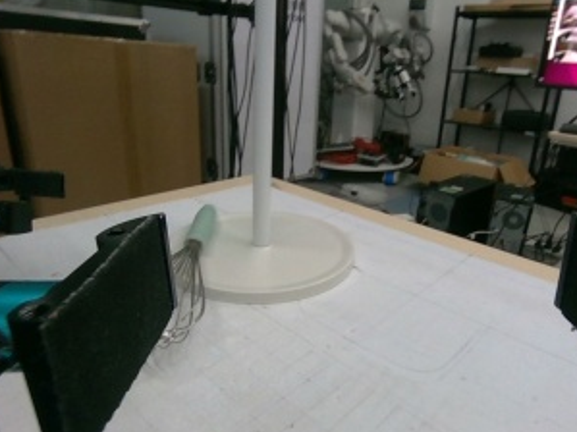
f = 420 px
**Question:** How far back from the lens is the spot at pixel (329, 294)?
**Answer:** ~0.4 m

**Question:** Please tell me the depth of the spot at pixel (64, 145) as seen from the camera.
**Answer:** ~1.8 m

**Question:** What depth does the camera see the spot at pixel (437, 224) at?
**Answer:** ~1.8 m

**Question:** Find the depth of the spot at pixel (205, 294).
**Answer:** ~0.4 m

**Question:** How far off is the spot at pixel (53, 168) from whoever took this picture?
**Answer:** ~1.8 m

